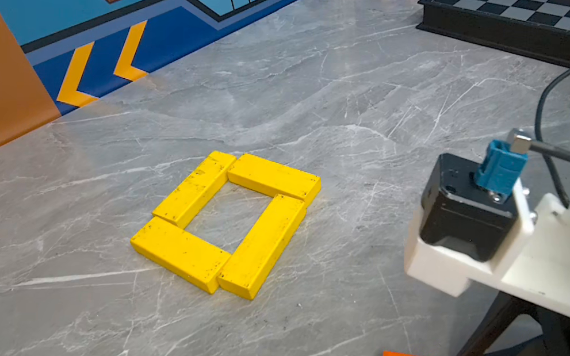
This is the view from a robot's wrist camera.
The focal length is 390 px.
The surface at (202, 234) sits thirty-six centimetres from the camera.
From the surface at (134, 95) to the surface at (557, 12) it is fifty-nine centimetres.
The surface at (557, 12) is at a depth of forty-eight centimetres.
